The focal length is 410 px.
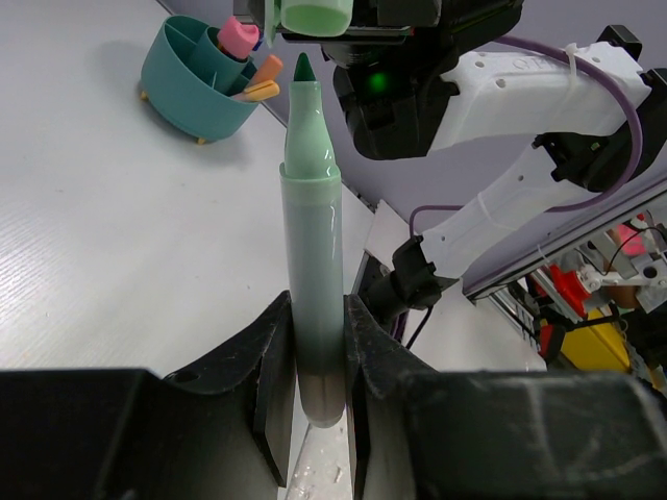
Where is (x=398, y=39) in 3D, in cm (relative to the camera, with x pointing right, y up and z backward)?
(2.7, 9.5, -17.8)

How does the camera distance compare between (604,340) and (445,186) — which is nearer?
(445,186)

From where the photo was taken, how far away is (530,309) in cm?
119.0

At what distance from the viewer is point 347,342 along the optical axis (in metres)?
0.095

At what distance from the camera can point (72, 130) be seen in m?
0.438

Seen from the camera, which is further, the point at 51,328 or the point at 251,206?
the point at 251,206

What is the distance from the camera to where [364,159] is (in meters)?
0.830

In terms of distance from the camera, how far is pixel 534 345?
41.18 inches

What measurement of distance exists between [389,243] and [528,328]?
557 mm

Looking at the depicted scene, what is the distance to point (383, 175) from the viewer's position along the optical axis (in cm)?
84.2

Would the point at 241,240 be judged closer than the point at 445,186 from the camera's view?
Yes

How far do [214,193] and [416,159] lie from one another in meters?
0.432

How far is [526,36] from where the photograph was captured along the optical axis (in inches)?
24.72

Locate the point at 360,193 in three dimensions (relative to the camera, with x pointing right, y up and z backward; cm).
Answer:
(5.0, 13.4, -87.7)

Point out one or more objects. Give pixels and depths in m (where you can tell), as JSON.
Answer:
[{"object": "pale green pen", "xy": [311, 229], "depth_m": 0.103}, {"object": "cap", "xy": [317, 14]}]

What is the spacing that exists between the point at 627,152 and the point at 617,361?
4.212m

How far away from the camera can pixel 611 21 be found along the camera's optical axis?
601 millimetres

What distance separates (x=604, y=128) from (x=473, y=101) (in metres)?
0.146
